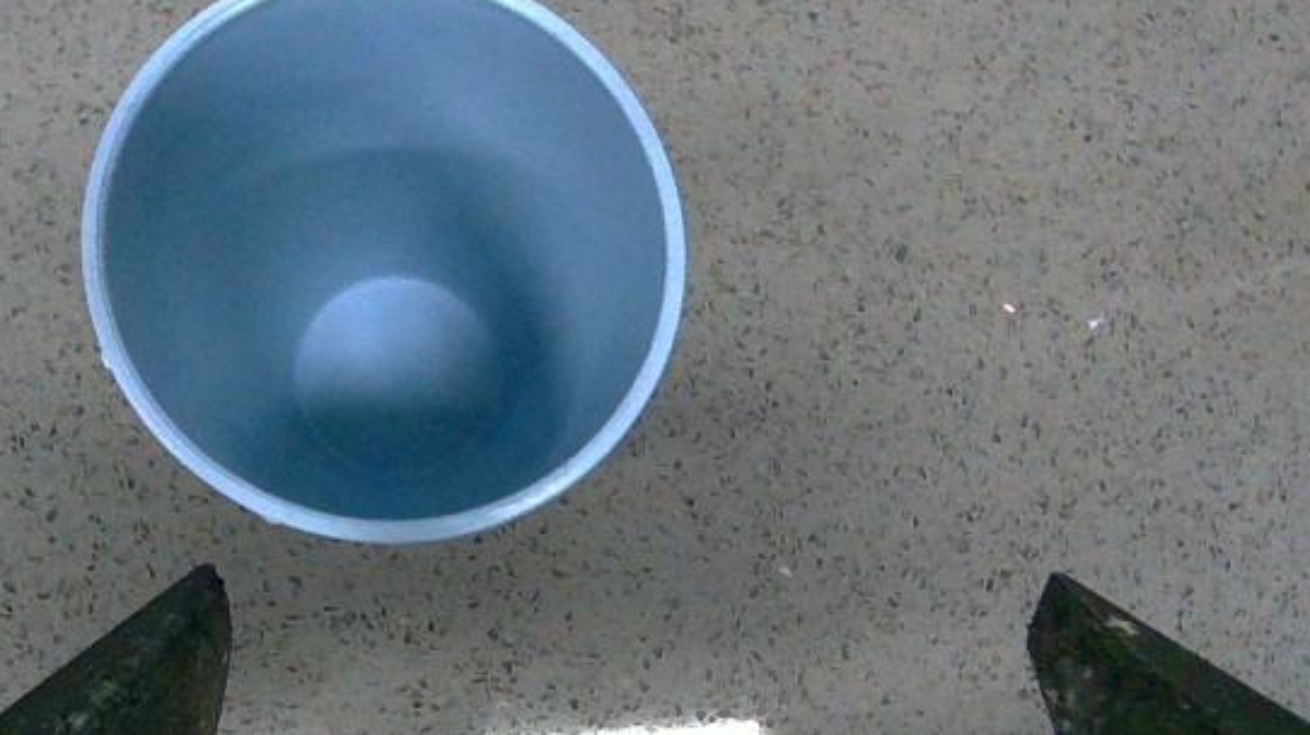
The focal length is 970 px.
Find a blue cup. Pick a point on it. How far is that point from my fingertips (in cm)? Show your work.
Where the fingertips would meet: at (633, 608), depth ≈ 10.2 cm
Blue cup: at (387, 242), depth ≈ 21.3 cm
Ahead = object depth - fingertip depth = 21.3 - 10.2 = 11.1 cm
Right of the fingertips ≈ -4.3 cm
Down from the fingertips ≈ -6.0 cm
Total distance = √(ahead² + right² + down²) = √(11.1² + (-4.3)² + (-6.0)²) = 13.3 cm
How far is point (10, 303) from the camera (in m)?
0.215
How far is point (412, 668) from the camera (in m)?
0.216
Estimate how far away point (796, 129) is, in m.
0.248
